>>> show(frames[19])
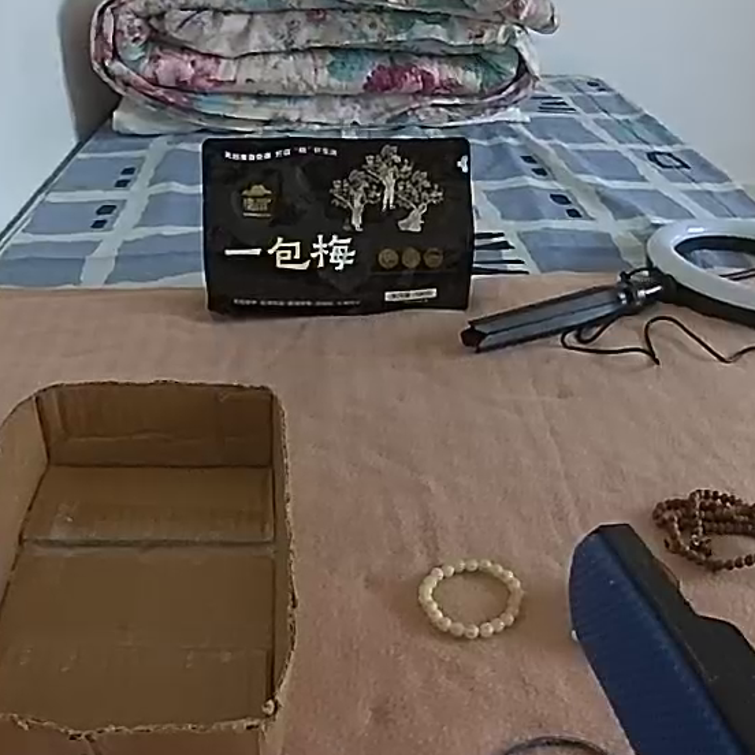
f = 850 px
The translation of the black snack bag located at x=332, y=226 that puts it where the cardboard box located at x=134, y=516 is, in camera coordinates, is 5.4 inches to the left, 7.7 inches down and 8.6 inches back.
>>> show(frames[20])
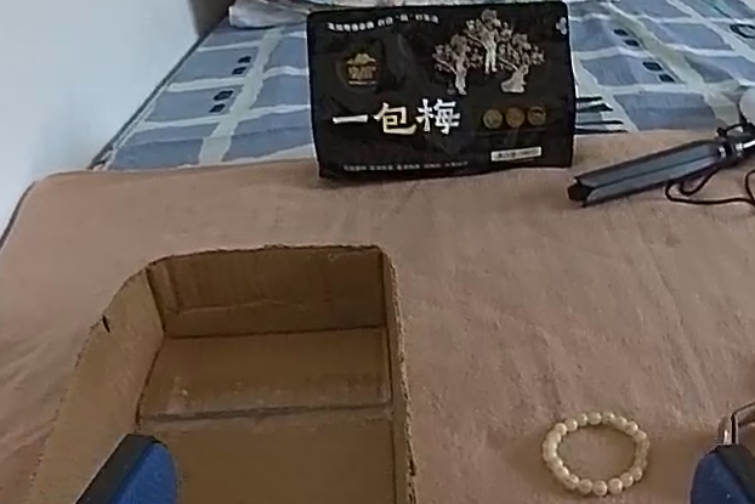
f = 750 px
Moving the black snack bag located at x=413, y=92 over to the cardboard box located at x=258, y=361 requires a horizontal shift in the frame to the left.
